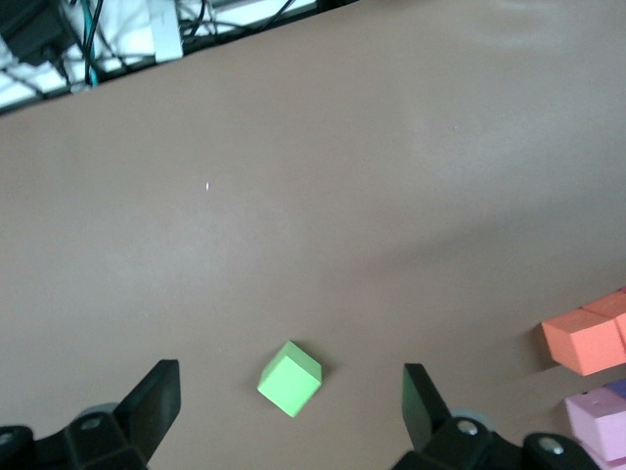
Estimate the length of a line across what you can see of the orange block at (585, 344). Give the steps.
Actual span ≈ 8.4 cm
Opposite edges: (574, 310), (594, 372)
Apparent span = sqrt((594 - 574)^2 + (372 - 310)^2) = 65 px
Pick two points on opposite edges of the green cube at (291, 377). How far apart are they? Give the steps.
Actual span ≈ 7.7 cm
Opposite edges: (272, 402), (309, 356)
Apparent span = sqrt((309 - 272)^2 + (402 - 356)^2) = 59 px
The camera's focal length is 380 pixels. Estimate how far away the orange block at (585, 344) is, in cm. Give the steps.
Distance = focal length * actual span / apparent span = 380 * 8.4 / 65 = 49.1 cm
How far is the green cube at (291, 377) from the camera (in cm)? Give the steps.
Distance = focal length * actual span / apparent span = 380 * 7.7 / 59 = 49.6 cm
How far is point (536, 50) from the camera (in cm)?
52.7
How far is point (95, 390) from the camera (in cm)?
55.6
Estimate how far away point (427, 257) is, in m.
0.542
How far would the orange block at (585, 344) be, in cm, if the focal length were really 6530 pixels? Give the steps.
Distance = focal length * actual span / apparent span = 6530 * 8.4 / 65 = 843.9 cm
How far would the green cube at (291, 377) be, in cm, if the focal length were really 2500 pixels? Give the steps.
Distance = focal length * actual span / apparent span = 2500 * 7.7 / 59 = 326.3 cm
